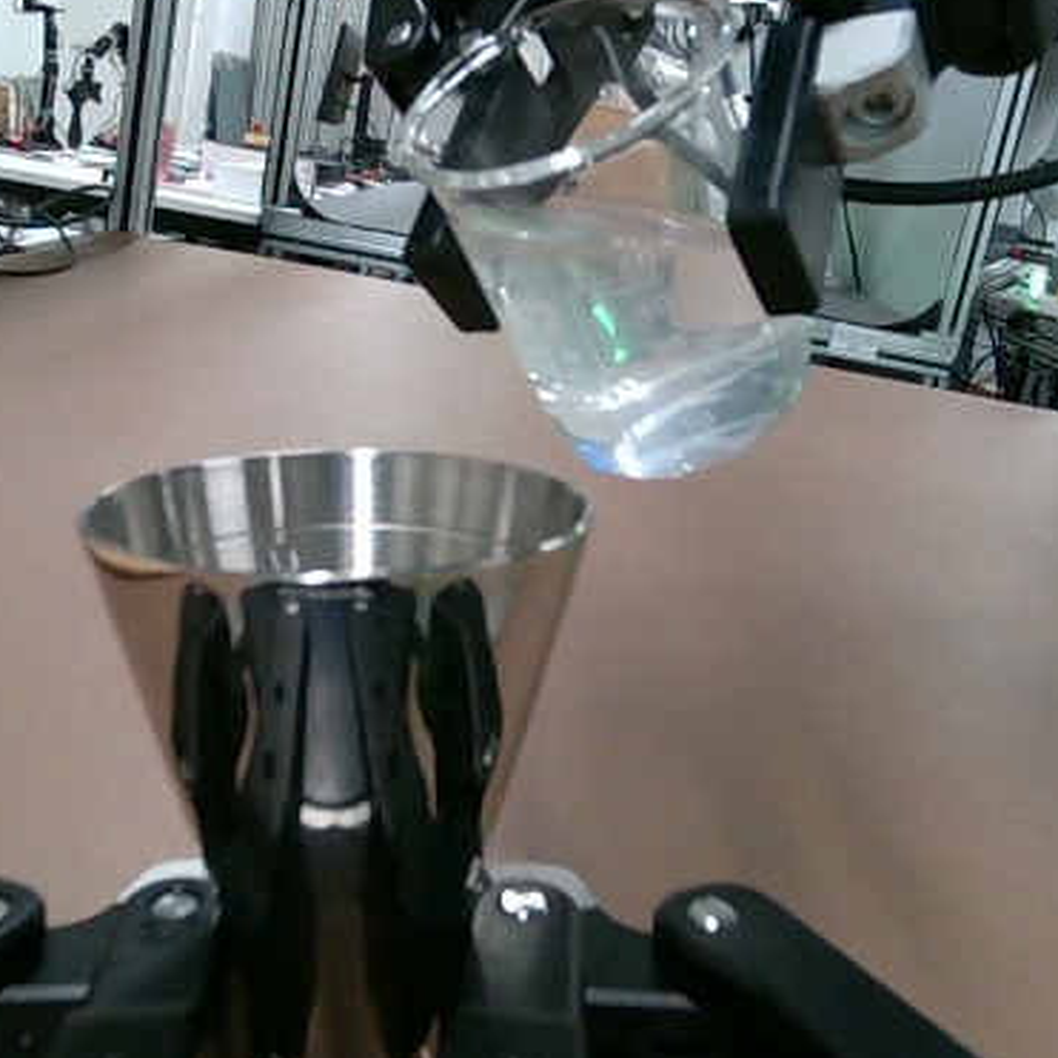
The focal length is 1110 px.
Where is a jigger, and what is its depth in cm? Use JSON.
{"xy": [332, 617], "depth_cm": 9.2}
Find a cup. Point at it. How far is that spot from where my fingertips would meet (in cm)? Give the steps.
Where the fingertips would meet: at (376, 821), depth ≈ 16.4 cm
Cup: at (571, 106), depth ≈ 21.3 cm
Ahead = object depth − fingertip depth = 21.3 − 16.4 = 4.9 cm
Right of the fingertips ≈ 3.5 cm
Down from the fingertips ≈ -11.9 cm
Distance = √(ahead² + right² + down²) = √(4.9² + 3.5² + (-11.9)²) = 13.3 cm
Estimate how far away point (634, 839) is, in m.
0.313
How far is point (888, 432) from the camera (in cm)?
96.1
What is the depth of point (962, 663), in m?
0.484
